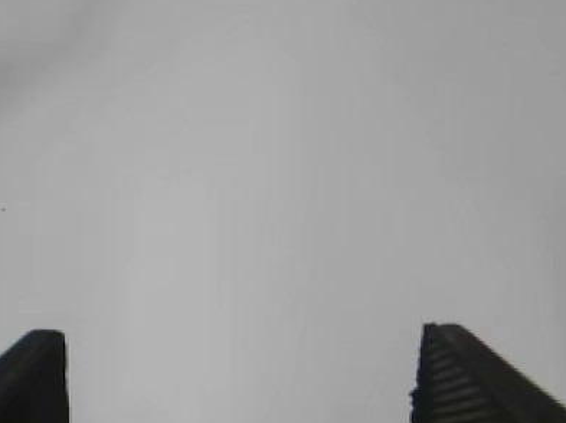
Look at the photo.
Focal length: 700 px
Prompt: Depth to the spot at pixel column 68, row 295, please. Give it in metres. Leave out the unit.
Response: 0.393

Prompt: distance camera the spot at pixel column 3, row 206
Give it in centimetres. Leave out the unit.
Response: 42.7

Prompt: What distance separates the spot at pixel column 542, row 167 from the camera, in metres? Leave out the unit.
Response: 0.485

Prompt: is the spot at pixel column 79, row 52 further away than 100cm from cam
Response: No

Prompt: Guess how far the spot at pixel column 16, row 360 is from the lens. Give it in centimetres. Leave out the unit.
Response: 10.1

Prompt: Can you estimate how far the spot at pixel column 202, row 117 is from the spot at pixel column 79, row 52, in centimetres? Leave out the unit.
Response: 11.0

